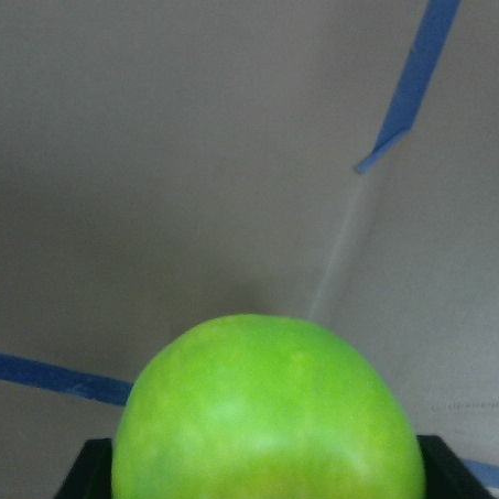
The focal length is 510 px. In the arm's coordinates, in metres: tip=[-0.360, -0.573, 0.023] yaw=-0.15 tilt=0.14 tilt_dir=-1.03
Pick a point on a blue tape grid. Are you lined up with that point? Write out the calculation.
Blue tape grid: at (407, 93)
Spot straight below the gripper: (247, 406)
Gap right in the image ~ 0.052 m
Gap up in the image ~ 0.108 m
Image right, in the arm's axes = (cos(yaw), sin(yaw)) = (cos(-0.15), sin(-0.15)) = (0.989, -0.149)
Image up, in the arm's axes = (-sin(yaw), cos(yaw)) = (0.149, 0.989)
Move = gap right * image right + gap up * image up = 0.052 * (0.989, -0.149) + 0.108 * (0.149, 0.989) = (0.068, 0.099) m
Goal = tip + move = (-0.360, -0.573) + (0.068, 0.099) = (-0.292, -0.474) m
Length of the move = sqrt(0.068**2 + 0.099**2) = 0.120 m
Lined up (within 0.02 m)? 0.120 >= 0.02, so no
